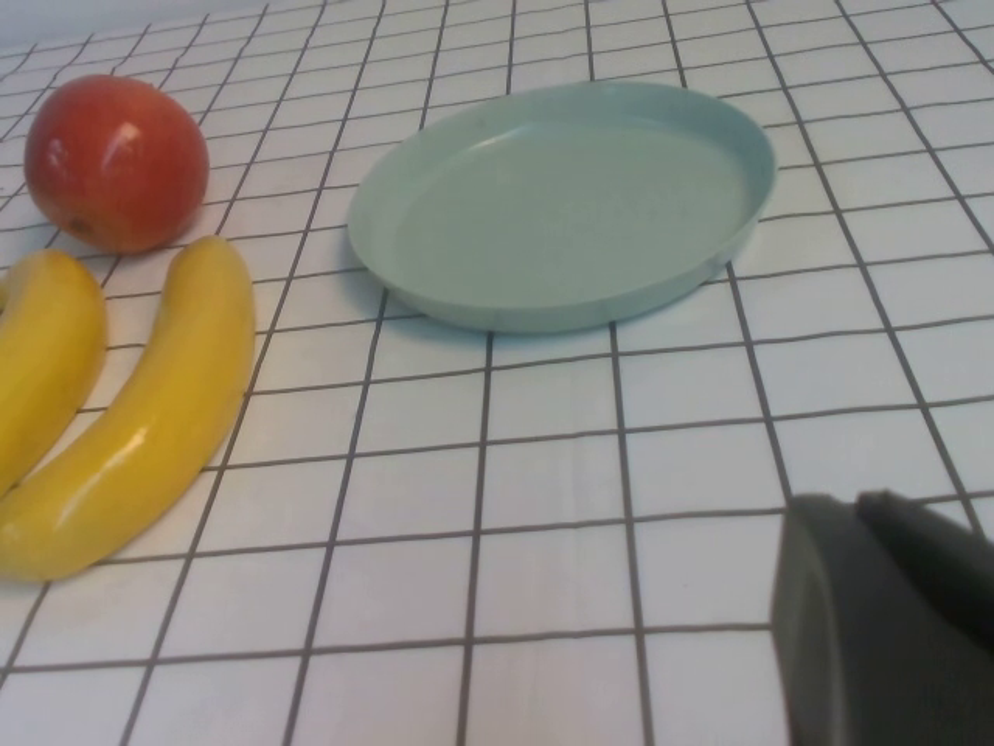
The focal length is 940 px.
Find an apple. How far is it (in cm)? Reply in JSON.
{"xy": [115, 154], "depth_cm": 48.3}
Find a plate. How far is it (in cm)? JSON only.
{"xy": [575, 205], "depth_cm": 48.6}
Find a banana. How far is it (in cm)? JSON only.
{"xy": [129, 467], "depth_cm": 34.0}
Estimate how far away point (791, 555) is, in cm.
11.6
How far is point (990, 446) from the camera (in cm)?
31.9
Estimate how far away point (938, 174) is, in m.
0.45
